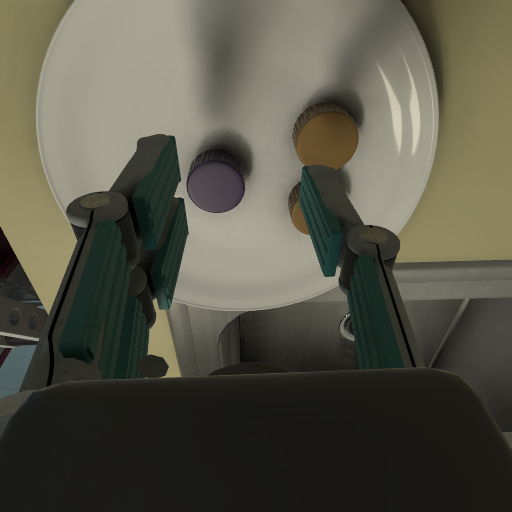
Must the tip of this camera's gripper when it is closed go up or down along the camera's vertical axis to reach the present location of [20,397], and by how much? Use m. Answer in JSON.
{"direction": "down", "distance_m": 0.037}

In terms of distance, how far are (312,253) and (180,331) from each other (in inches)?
4.99

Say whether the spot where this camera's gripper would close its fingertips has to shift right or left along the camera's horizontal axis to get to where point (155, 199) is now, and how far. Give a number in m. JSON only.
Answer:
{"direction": "left", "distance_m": 0.024}

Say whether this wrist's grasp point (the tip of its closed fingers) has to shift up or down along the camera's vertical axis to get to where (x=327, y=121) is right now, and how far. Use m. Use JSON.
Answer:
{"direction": "up", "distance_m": 0.046}

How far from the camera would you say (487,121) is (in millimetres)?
190

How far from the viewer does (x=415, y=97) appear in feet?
0.539

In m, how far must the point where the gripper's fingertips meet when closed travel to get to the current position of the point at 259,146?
0.069

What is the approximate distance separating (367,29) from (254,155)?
76 mm

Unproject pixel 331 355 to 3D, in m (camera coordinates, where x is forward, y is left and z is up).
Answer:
(0.602, -0.130, -0.171)

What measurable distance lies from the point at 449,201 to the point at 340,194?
13.6 centimetres

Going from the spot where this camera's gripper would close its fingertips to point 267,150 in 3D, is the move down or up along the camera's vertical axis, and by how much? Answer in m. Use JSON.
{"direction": "up", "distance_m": 0.039}

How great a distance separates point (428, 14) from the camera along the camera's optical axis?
0.159 meters

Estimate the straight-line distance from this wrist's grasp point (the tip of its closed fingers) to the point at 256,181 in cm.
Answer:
7.3

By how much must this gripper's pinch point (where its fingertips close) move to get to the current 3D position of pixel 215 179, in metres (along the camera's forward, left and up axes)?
(0.049, 0.016, 0.022)

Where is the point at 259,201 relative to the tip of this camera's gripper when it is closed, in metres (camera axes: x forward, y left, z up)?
(0.076, -0.007, 0.015)

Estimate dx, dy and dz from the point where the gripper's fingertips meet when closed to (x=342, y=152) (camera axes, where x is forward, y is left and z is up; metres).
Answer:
(0.043, -0.048, 0.034)

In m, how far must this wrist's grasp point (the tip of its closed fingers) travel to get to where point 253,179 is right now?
0.072

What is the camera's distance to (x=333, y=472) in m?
0.019

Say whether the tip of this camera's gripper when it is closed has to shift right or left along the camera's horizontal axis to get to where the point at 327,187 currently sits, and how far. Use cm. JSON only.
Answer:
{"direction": "right", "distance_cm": 3.0}

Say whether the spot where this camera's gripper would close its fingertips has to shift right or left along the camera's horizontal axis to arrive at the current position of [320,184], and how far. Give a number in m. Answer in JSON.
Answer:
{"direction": "right", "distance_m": 0.028}
